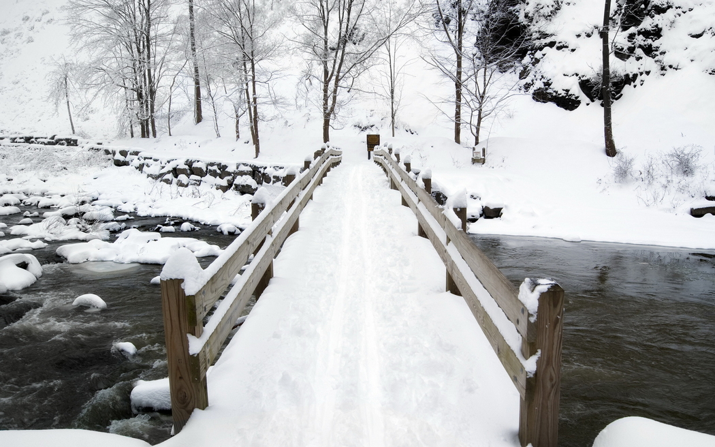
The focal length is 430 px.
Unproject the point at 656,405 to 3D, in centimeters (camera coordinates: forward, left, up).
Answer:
(365, -251, -153)

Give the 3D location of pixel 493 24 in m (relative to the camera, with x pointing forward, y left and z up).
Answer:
(23.34, -7.30, 10.71)

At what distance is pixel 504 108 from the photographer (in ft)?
83.1

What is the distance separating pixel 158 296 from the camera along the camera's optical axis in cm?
689

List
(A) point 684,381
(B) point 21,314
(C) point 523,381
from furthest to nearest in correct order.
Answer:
(B) point 21,314 → (A) point 684,381 → (C) point 523,381

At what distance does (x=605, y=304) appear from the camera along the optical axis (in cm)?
595

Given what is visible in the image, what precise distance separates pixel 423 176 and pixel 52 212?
11495mm

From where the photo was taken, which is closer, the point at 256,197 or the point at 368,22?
the point at 256,197

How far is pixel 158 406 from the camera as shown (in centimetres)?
379

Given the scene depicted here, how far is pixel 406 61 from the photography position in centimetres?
3562

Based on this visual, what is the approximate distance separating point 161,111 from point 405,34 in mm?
18873

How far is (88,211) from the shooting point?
44.3 feet

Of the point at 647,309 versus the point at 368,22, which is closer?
the point at 647,309

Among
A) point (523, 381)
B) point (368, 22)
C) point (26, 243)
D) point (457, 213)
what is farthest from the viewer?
point (368, 22)

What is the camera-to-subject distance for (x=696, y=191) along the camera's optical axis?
12.5 metres

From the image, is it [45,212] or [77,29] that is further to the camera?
[77,29]

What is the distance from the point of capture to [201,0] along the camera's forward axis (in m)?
22.3

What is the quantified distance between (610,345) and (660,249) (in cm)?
588

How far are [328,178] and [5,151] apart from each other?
23098mm

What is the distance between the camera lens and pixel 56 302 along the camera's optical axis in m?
6.59

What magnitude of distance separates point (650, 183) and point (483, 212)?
19.7ft

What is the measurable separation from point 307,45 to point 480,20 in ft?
30.5

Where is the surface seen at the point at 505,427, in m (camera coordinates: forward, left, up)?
(2.60, -0.89, -1.22)
